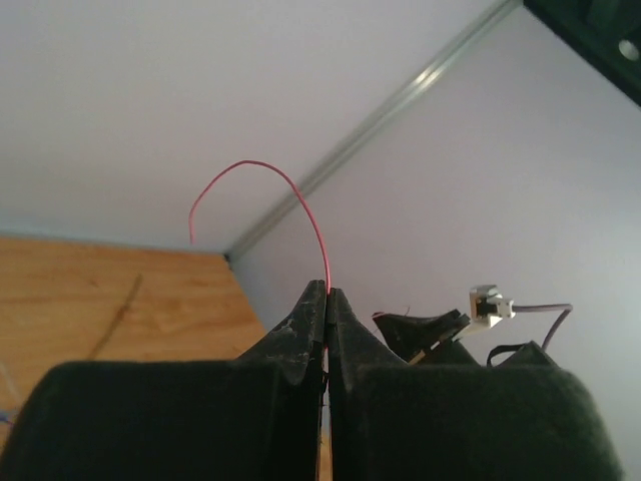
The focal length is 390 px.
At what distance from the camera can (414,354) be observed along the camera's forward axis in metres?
0.52

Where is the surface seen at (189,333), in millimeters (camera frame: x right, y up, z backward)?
(-267, -173, -759)

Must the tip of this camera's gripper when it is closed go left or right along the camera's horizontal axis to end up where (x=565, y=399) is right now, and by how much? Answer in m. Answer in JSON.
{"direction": "right", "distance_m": 0.021}

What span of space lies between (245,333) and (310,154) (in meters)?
0.45

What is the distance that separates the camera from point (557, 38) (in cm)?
83.2

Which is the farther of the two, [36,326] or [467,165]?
[467,165]

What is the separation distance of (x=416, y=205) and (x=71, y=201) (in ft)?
2.27

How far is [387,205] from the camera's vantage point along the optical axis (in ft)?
3.13

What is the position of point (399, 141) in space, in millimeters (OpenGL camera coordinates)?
(177, 249, -953)

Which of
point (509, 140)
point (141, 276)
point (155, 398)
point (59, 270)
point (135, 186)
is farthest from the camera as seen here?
point (509, 140)

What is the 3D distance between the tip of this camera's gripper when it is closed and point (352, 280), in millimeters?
831

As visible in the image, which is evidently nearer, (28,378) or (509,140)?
(28,378)

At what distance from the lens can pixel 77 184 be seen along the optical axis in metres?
0.62

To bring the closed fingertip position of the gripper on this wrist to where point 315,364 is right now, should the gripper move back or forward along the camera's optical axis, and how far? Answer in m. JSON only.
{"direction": "back", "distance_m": 0.069}

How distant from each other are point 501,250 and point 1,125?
87.5 cm

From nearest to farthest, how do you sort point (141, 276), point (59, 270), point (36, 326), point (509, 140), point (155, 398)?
point (155, 398)
point (36, 326)
point (59, 270)
point (141, 276)
point (509, 140)

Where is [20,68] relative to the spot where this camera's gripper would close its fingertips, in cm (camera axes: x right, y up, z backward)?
(-35.1, 22.0, -29.5)

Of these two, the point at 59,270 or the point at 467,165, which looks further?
the point at 467,165

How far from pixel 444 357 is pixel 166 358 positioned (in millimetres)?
466

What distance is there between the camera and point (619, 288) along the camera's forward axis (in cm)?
74.9

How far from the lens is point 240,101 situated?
680mm

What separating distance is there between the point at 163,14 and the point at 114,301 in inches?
17.93

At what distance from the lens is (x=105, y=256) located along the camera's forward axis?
71.9cm

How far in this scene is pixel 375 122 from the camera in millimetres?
968

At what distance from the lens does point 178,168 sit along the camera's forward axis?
72.3 centimetres

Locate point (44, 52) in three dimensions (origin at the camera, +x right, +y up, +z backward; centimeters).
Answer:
(-32.5, 22.0, -44.5)

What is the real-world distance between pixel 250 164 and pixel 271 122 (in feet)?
0.36
